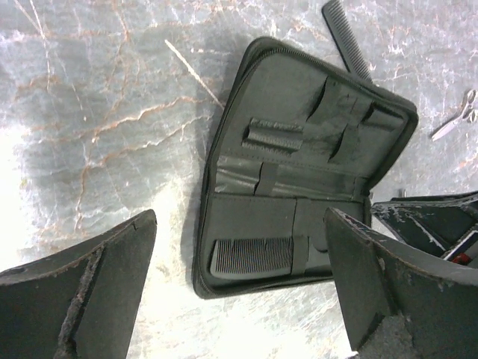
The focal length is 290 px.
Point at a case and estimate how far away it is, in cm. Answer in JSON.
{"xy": [309, 136], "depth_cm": 26.2}
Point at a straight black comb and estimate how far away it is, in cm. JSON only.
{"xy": [357, 66], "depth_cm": 32.1}
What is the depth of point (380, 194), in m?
0.378
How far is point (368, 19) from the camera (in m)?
0.324
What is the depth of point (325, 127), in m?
0.263
